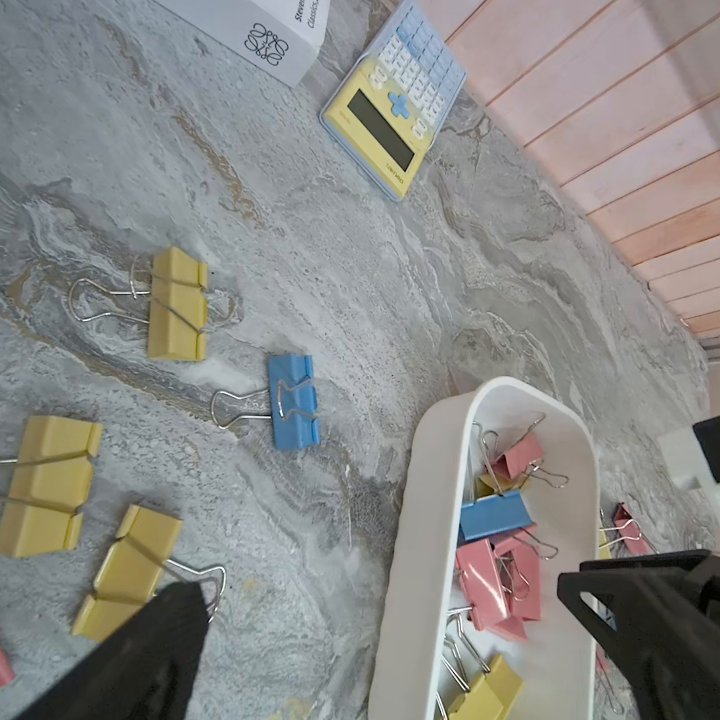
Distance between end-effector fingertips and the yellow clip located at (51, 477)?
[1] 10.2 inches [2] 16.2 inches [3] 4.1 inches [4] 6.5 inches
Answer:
[4] 6.5 inches
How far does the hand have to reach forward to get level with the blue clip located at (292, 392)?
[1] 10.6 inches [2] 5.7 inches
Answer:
[2] 5.7 inches
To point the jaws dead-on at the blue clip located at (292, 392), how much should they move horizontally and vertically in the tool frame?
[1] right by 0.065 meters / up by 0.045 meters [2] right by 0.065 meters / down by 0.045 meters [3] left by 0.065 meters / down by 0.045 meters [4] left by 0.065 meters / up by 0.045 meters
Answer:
[3] left by 0.065 meters / down by 0.045 meters
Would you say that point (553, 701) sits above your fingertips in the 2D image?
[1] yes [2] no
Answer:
[2] no
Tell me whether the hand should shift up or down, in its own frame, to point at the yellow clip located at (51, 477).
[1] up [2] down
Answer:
[2] down
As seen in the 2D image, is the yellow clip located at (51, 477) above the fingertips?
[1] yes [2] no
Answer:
[1] yes
